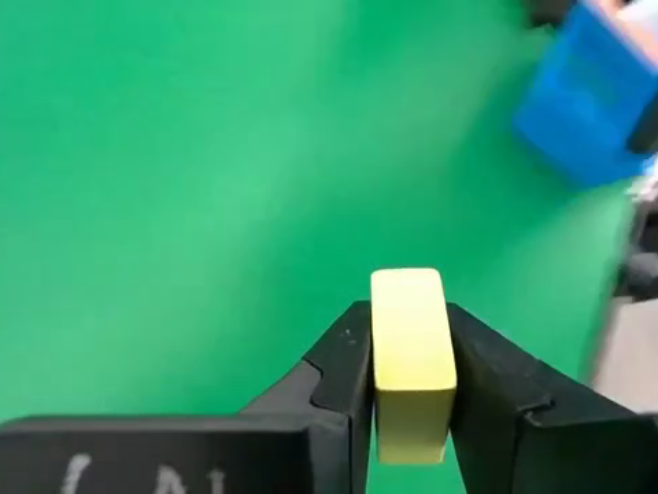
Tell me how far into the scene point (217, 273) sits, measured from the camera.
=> Its depth is about 0.233 meters.
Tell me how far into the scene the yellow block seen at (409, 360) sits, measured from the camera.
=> Its depth is about 0.081 meters.
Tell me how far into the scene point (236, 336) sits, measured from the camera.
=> Its depth is about 0.225 meters.
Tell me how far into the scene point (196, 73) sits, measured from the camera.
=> Its depth is about 0.273 meters.
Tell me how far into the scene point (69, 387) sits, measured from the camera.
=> Its depth is about 0.191 meters.
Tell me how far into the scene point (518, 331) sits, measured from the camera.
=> Its depth is about 0.303 meters.
